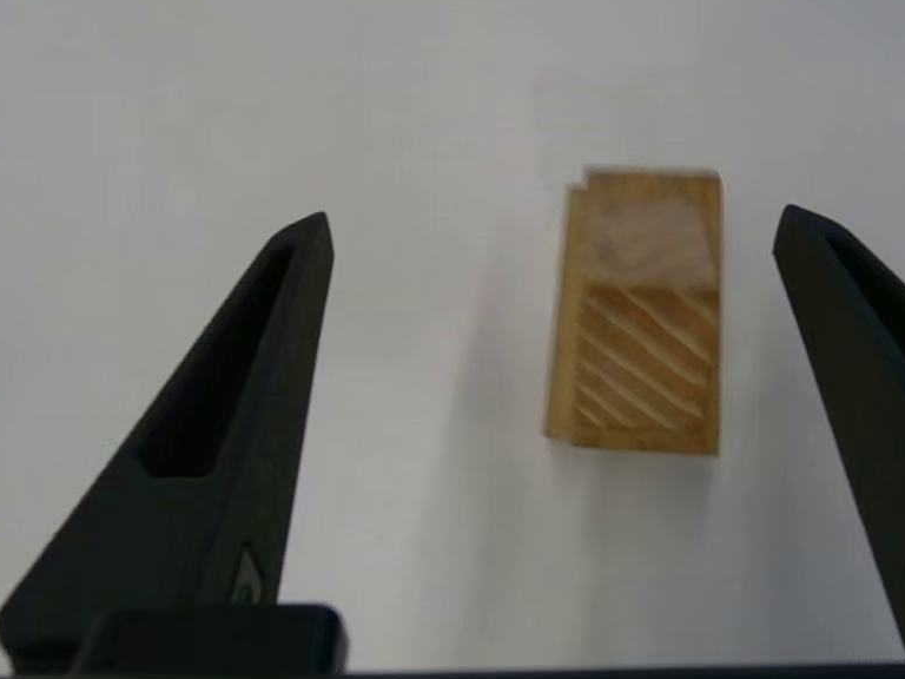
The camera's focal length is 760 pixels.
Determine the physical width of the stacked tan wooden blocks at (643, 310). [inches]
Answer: 1.4
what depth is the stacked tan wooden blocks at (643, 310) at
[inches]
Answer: 6.3
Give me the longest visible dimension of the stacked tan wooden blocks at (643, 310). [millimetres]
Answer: 60
